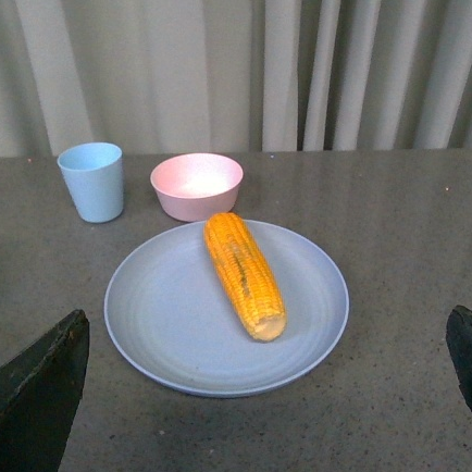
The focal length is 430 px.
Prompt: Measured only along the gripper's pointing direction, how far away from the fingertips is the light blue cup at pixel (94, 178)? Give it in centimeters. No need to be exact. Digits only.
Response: 38

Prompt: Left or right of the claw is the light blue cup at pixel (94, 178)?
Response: left

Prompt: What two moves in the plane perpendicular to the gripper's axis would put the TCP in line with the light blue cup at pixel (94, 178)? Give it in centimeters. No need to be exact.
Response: 17 left, 14 down

